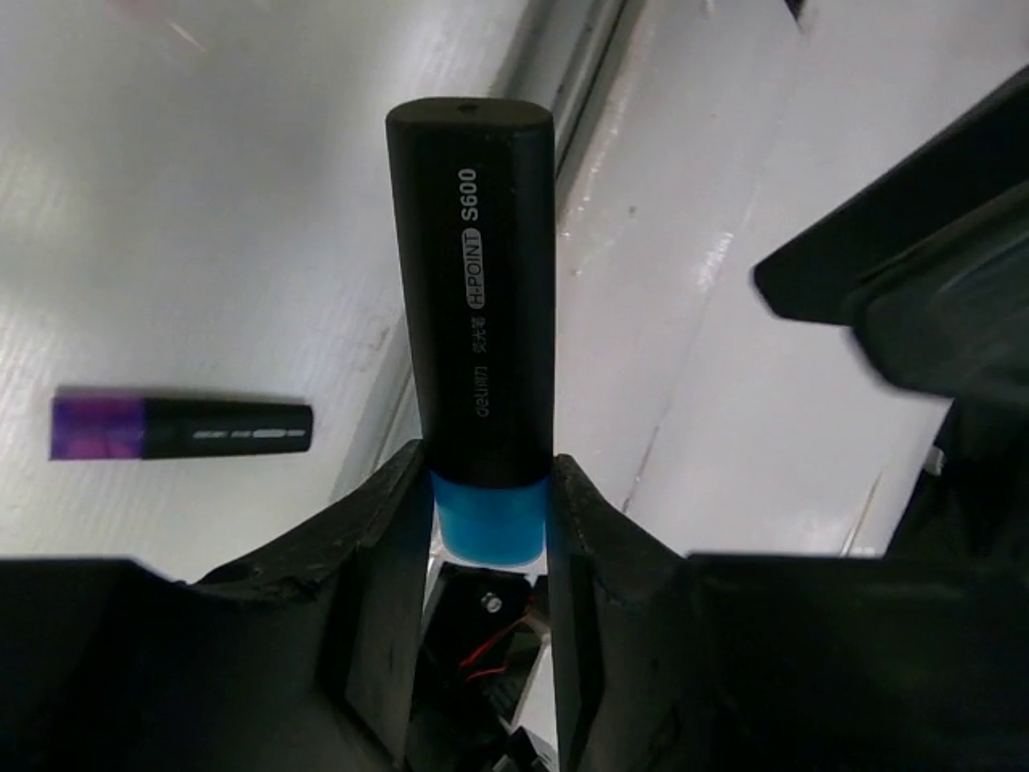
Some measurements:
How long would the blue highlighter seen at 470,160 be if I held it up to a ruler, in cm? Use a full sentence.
In the real world, the longest dimension of the blue highlighter seen at 470,160 is about 8.4 cm.
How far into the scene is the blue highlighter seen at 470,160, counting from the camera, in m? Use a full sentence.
The blue highlighter seen at 470,160 lies at roughly 0.086 m from the camera.
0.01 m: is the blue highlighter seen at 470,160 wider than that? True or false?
true
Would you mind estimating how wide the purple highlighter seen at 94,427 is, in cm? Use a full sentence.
The physical width of the purple highlighter seen at 94,427 comes out to 2.5 cm.
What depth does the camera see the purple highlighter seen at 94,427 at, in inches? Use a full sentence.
The purple highlighter seen at 94,427 sits 9.9 in from the camera.
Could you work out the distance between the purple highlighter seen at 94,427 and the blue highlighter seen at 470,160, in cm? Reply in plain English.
Straight-line distance, the purple highlighter seen at 94,427 to the blue highlighter seen at 470,160: 23.6 cm.
